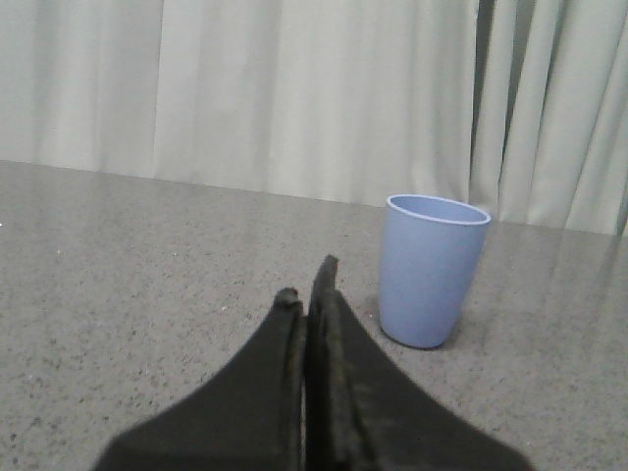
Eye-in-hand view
What depth does the camera see pixel (351,46) at?
0.734 m
If I'm looking through this camera, how far away is pixel (406,422)?
0.064 m
What depth would a depth sensor at the camera report for pixel (197,348)?
0.333 m
Report the depth value at pixel (579,237).
0.785 m
Less than 0.5 m between the lens and pixel (113,140)? Write 1 for yes and 0 for no.
0
